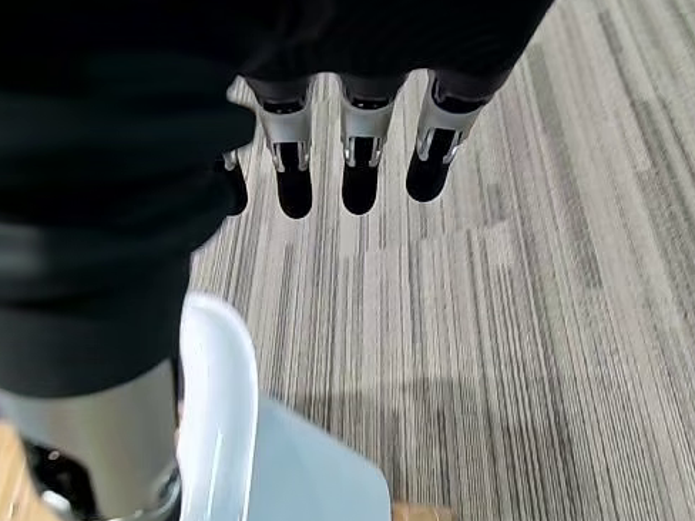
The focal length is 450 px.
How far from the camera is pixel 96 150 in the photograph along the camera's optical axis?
0.049m

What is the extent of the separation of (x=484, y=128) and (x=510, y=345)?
0.390 m

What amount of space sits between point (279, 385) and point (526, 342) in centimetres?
37.5

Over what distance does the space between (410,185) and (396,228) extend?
0.586 m

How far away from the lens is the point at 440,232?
2.359 ft

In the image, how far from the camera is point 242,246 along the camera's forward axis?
2.943 feet

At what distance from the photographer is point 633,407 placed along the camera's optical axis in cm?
51.2

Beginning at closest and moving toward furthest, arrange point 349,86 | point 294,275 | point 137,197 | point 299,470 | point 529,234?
point 137,197
point 349,86
point 299,470
point 529,234
point 294,275

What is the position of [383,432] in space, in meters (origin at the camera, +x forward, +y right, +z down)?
(0.601, 0.049, 0.234)

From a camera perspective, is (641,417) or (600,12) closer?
(641,417)

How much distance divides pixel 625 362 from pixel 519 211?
10.08 inches

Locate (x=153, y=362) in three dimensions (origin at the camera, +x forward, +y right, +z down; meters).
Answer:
(0.064, -0.028, 0.015)

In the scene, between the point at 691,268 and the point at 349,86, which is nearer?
the point at 349,86

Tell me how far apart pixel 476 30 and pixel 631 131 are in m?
0.746

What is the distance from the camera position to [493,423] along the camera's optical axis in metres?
0.555

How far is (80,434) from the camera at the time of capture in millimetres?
63

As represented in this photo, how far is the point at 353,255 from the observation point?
2.520 feet

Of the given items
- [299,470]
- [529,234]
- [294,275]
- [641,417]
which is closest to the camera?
[299,470]

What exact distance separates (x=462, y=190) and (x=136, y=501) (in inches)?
28.39

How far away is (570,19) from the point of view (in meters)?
0.838

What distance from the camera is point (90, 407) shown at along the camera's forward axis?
0.200 ft

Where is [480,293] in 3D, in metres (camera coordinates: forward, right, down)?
(0.643, 0.190, 0.048)

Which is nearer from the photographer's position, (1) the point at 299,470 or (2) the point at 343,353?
(1) the point at 299,470
